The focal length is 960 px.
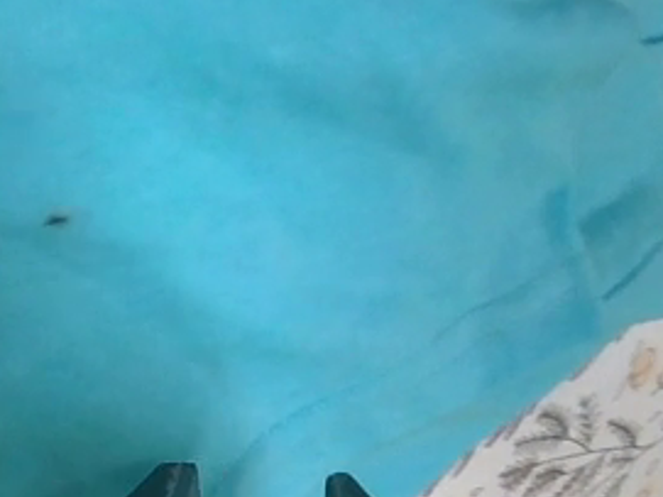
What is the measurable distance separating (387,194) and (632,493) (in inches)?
7.78

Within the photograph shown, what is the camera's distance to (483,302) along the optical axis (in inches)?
8.10

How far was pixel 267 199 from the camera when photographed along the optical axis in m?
0.156

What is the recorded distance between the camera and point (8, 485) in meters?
0.138

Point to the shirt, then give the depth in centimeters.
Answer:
[111, 118], 13.0 centimeters

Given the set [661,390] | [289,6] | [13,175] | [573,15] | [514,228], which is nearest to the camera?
[13,175]

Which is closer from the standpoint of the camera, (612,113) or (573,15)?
(573,15)

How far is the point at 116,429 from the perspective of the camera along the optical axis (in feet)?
0.487

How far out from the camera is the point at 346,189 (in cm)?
16.7

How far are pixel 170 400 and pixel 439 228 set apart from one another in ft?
0.211

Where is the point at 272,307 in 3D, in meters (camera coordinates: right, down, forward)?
(-0.010, 0.010, 0.164)

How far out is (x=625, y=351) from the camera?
0.907ft

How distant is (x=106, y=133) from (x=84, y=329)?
2.9 centimetres

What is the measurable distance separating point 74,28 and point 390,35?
0.175 feet

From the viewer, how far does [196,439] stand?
0.163m

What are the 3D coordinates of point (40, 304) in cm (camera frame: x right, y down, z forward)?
(-4.0, 0.8, 13.1)

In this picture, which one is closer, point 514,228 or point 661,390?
point 514,228

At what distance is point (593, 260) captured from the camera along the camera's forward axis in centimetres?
21.9
